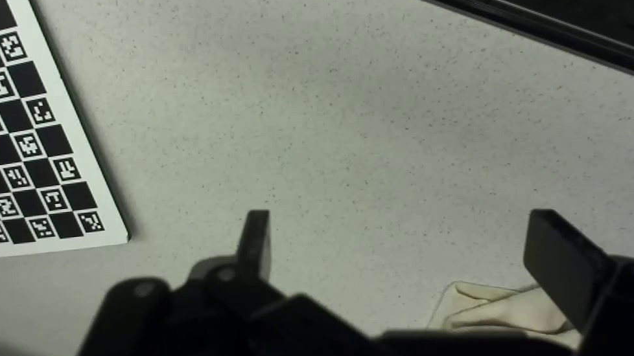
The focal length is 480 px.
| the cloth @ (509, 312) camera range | 46.1 centimeters. |
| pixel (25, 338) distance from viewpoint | 63.3 centimeters. |
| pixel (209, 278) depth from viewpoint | 11.3 centimeters. |
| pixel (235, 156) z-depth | 44.8 centimeters. |
